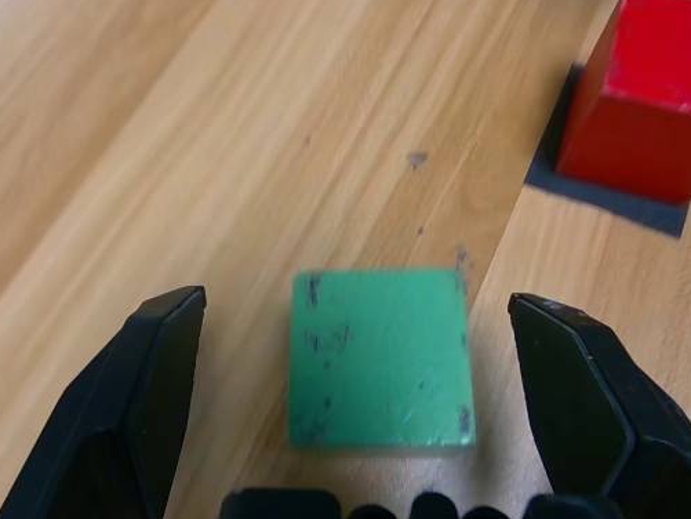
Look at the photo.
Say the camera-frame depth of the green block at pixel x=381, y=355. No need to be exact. 5 inches.
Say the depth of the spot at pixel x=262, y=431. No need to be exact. 6 inches.
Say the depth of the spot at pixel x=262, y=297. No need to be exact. 7 inches.
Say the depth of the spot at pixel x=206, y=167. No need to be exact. 7 inches.
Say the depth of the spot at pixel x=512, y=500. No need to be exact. 5 inches.
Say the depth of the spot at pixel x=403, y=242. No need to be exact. 7 inches.
